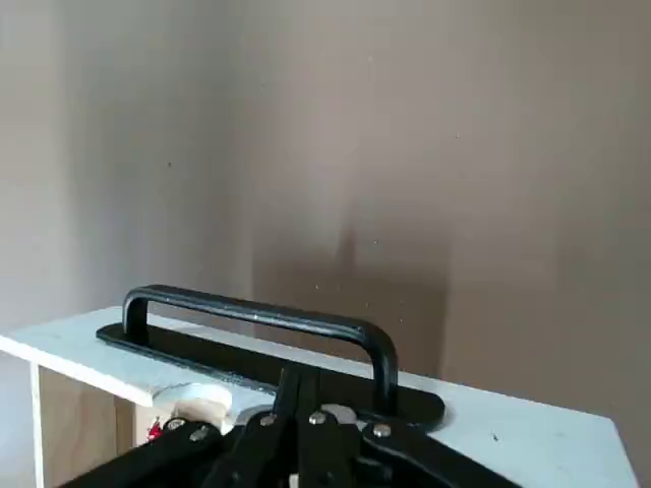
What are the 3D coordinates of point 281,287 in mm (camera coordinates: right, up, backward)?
(-42, -38, -365)

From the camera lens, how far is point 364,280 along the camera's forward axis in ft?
1.065

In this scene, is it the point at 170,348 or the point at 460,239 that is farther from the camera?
the point at 460,239

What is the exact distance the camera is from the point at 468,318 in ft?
0.951

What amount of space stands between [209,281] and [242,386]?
0.248 m

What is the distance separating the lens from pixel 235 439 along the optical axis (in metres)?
0.107

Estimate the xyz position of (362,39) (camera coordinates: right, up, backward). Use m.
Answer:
(0.027, 0.159, -0.300)

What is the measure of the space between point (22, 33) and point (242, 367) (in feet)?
1.905

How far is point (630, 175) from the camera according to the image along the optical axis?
234 millimetres

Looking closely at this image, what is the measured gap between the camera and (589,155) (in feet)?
0.796

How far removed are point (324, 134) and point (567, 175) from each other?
0.178 meters

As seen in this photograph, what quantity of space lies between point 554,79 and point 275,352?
0.785 ft

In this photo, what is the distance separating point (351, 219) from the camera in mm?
324

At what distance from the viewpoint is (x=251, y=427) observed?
106mm

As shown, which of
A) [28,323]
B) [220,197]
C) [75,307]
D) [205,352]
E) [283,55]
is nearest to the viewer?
[205,352]

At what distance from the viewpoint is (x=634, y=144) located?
232 mm

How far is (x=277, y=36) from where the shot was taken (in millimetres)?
334

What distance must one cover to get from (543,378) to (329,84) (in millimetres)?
272

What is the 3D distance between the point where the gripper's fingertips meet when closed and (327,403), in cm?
1.2

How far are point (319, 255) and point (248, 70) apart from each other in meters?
0.178

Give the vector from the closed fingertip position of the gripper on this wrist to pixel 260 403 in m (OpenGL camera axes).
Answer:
(-0.019, -0.011, -0.008)

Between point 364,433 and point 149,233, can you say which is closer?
point 364,433

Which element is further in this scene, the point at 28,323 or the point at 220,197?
the point at 28,323

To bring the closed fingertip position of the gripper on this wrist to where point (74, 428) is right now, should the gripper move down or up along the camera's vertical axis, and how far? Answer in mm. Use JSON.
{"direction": "down", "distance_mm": 73}

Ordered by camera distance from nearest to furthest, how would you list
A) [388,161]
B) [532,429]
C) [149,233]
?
[532,429]
[388,161]
[149,233]

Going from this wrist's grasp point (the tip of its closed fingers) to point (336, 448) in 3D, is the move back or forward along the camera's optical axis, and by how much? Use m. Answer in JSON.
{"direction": "back", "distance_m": 0.064}

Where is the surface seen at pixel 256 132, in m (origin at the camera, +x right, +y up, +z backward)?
(-0.063, 0.102, -0.356)
